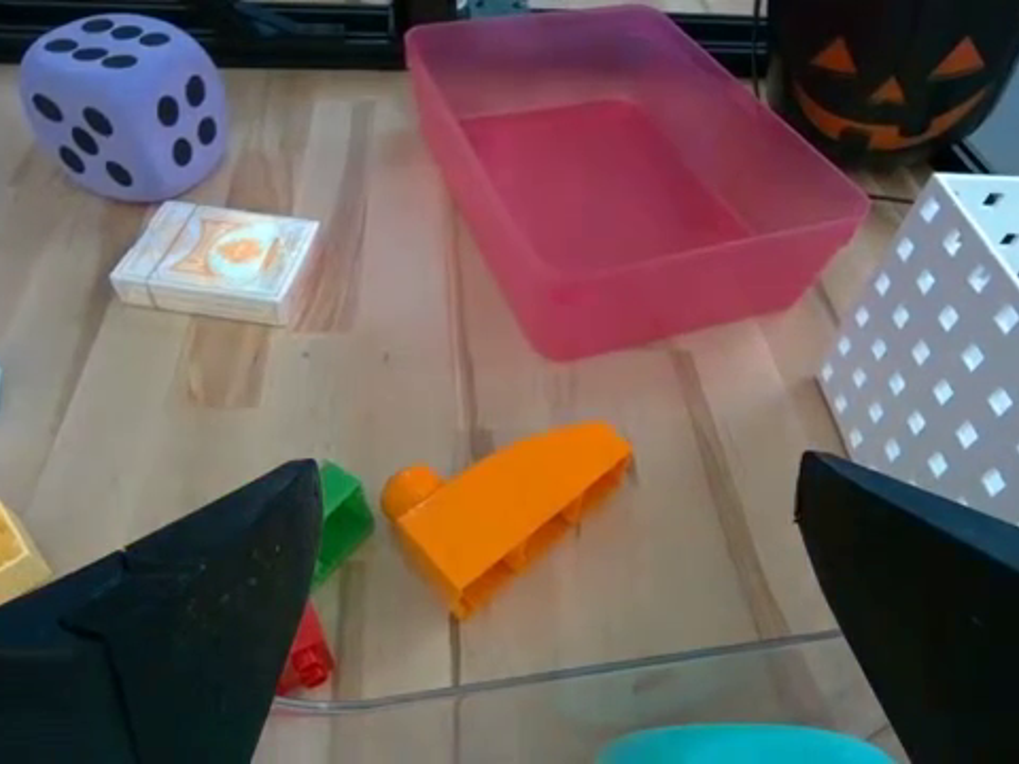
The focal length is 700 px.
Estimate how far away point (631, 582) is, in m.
0.284
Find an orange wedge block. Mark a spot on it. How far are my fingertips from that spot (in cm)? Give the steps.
Where the fingertips would meet: at (578, 497), depth ≈ 10.9 cm
Orange wedge block: at (510, 506), depth ≈ 27.0 cm
Ahead = object depth − fingertip depth = 27.0 − 10.9 = 16.1 cm
Right of the fingertips ≈ -1.1 cm
Down from the fingertips ≈ 3.1 cm
Distance = √(ahead² + right² + down²) = √(16.1² + (-1.1)² + 3.1²) = 16.4 cm
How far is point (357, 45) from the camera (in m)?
0.529
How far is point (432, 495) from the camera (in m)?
0.269
